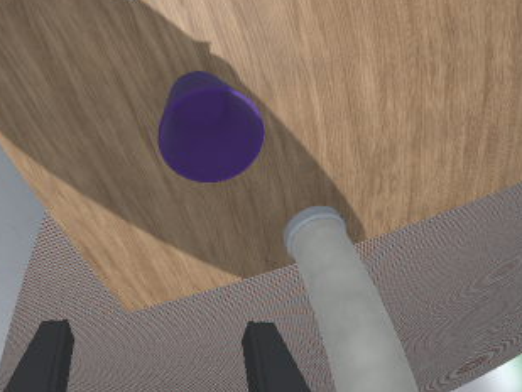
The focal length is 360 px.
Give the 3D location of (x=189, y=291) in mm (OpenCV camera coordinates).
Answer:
(-107, 146, 527)

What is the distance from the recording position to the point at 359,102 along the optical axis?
0.410 m

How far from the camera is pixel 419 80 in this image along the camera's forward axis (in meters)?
0.411

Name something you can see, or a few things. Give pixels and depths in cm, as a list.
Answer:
- cup [208, 128]: 36.6 cm

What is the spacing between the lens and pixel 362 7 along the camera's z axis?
1.131 feet

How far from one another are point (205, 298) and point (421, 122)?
132.0cm

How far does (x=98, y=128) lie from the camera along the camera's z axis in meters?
0.347

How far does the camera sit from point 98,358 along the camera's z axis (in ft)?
5.516

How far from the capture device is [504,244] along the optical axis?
194.0cm

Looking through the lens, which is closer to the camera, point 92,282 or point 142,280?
point 142,280

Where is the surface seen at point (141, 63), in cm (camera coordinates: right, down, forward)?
(-11.0, -13.3, 32.3)

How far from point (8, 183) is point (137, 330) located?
3.674ft

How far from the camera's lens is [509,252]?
2.023 meters

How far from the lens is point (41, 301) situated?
4.371 feet

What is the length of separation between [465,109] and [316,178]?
0.810ft

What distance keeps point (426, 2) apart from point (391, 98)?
0.128 metres
